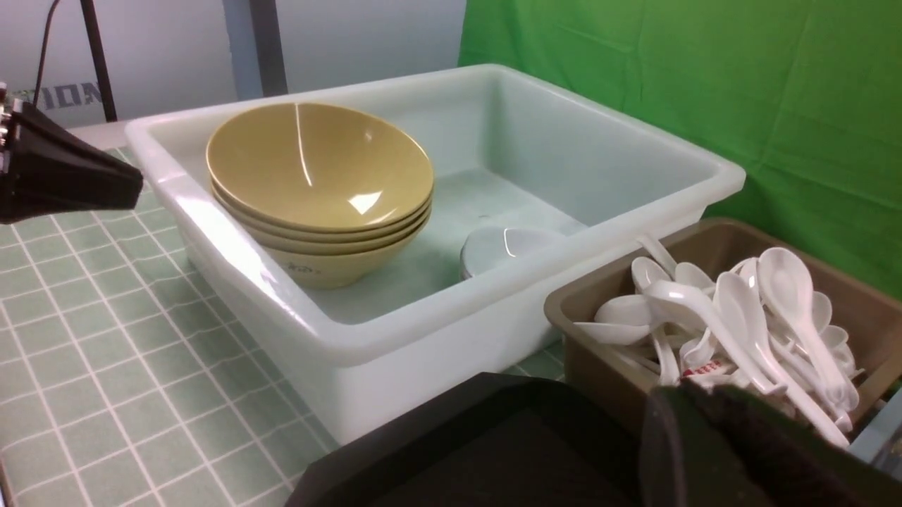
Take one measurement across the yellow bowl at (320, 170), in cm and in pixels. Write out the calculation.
Physical size ~ 21.6 cm
Opposite edges: (208, 167), (431, 167)
Apparent size = 431 - 208 = 223 px
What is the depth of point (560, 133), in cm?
84.0
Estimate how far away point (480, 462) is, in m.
0.51
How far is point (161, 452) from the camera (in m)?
0.49
